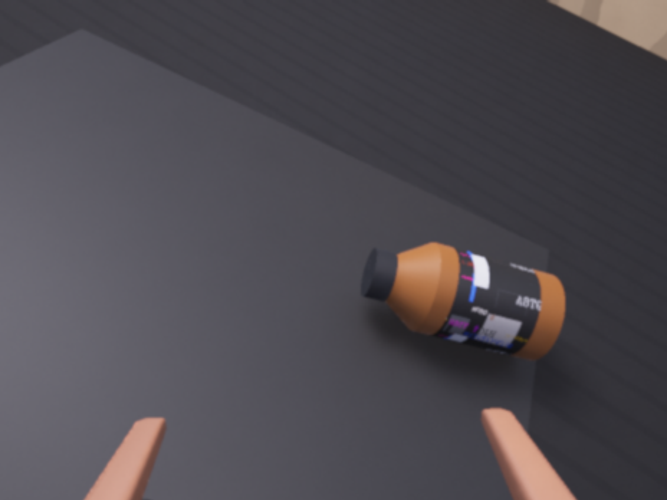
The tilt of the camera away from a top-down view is 47 degrees.
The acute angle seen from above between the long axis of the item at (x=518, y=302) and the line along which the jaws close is 7 degrees.
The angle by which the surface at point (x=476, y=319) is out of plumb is 22 degrees.
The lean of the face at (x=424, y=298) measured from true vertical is 25 degrees.
